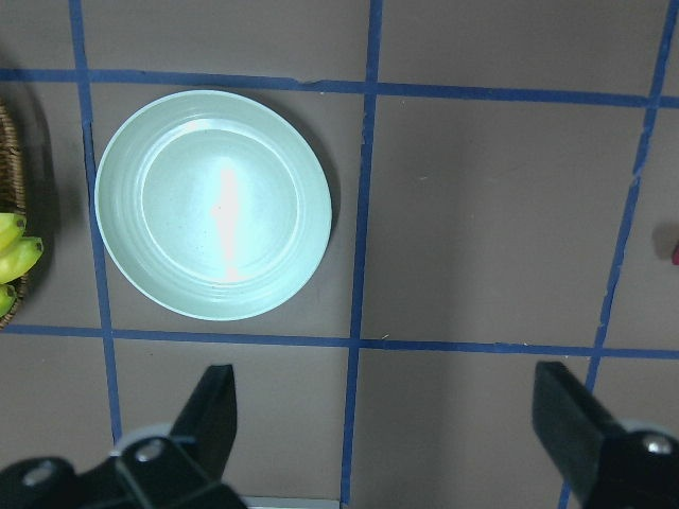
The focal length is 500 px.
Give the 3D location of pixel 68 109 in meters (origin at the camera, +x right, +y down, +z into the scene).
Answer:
(-0.236, -0.121, 0.418)

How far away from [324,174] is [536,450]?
1.208ft

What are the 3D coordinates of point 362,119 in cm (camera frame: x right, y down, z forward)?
(1.2, -11.4, 42.2)

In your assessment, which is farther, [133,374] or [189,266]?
[133,374]

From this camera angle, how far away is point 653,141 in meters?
0.430

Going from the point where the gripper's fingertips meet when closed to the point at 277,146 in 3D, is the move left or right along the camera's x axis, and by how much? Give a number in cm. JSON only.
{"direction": "left", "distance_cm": 7.1}

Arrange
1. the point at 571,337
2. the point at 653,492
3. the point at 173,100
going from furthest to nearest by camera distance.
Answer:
the point at 571,337 > the point at 173,100 > the point at 653,492

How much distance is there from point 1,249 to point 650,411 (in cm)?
61.1

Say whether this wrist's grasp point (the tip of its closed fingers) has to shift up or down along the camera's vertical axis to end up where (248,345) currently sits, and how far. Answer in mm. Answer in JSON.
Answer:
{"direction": "down", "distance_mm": 51}

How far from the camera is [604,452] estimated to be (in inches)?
4.18

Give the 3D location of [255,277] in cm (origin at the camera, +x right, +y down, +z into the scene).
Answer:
(-8.5, 2.2, 45.4)

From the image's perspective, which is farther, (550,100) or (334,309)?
(334,309)

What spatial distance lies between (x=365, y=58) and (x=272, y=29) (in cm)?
7.9

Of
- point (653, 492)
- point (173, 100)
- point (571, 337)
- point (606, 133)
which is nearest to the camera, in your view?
point (653, 492)

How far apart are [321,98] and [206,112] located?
0.096 metres

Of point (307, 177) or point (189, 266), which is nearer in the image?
point (307, 177)

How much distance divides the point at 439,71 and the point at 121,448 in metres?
0.487

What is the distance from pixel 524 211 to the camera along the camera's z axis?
0.447m

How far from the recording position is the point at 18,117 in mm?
420

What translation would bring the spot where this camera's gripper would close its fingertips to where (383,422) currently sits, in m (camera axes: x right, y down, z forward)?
(0.025, 0.136, 0.354)

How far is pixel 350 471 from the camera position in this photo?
531mm

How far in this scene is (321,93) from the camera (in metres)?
0.416

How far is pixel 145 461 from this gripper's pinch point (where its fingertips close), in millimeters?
81

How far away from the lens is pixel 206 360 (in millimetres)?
490

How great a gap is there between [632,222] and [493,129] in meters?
0.157

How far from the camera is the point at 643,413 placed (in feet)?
1.678

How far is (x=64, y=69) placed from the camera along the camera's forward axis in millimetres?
408
